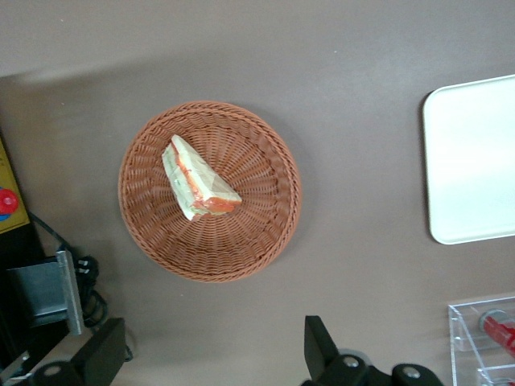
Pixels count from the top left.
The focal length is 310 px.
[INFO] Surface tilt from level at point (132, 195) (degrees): 62
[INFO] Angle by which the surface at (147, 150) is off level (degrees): 61
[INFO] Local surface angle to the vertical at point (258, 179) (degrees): 86
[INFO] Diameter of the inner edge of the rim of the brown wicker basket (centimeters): 27
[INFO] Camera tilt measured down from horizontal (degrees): 78
